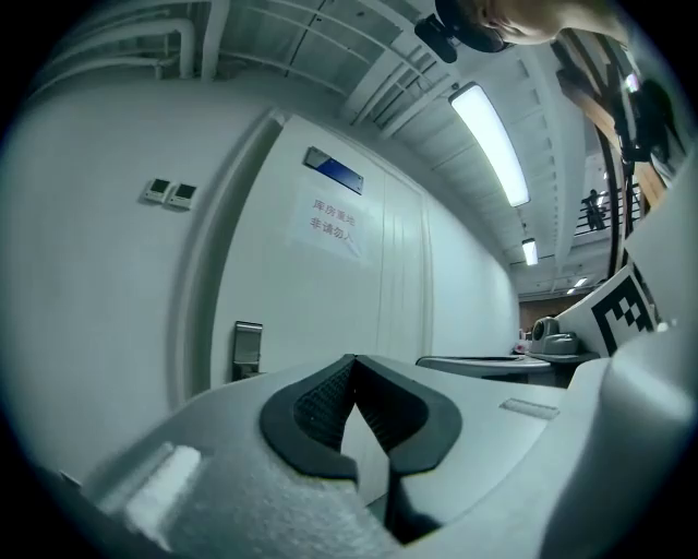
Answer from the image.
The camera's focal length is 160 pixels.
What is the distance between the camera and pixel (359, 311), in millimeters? 578 millimeters.
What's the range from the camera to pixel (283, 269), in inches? 17.4 inches.
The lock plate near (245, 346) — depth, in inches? 13.9 inches.
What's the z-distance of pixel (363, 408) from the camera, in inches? 3.5 inches.
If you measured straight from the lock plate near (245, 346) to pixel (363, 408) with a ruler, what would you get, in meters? 0.389 meters.
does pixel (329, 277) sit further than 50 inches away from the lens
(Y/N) N.
